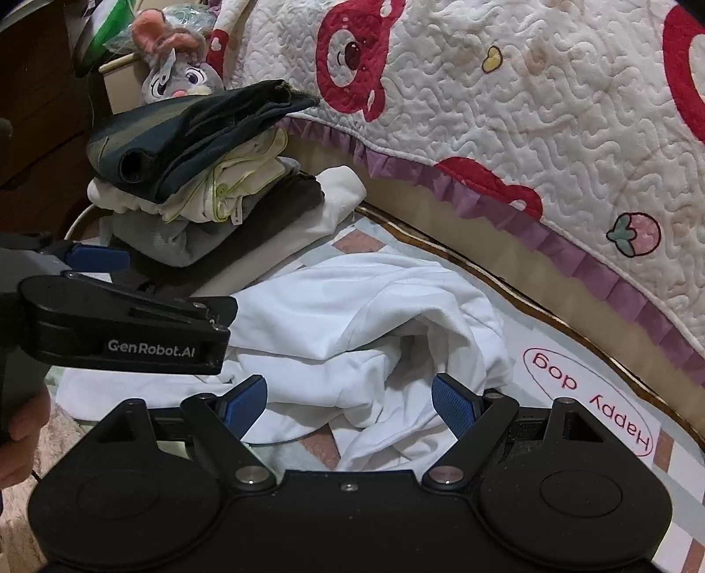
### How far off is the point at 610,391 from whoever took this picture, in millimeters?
356mm

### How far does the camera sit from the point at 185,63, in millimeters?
520mm

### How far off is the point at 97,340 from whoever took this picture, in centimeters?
8.5cm

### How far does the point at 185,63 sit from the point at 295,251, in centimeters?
53.5cm

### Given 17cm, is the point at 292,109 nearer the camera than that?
No

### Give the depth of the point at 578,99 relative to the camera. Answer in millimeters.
255mm

